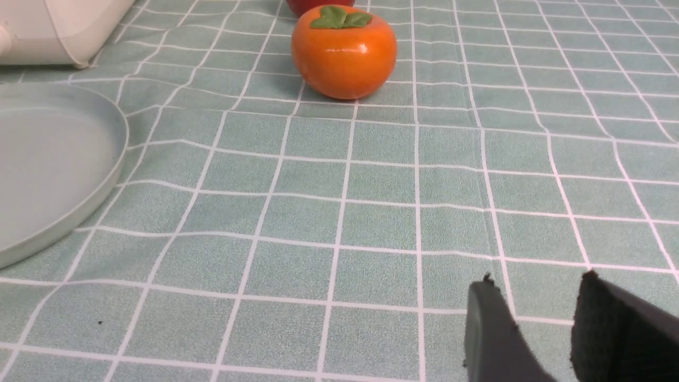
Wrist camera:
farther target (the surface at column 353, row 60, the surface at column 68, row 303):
The surface at column 353, row 60.
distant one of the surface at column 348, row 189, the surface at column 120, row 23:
The surface at column 120, row 23.
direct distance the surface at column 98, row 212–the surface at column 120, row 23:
28.6cm.
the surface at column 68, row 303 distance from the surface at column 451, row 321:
19.8cm.
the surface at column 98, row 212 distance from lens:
29.8cm.
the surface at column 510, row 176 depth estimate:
33.3cm.
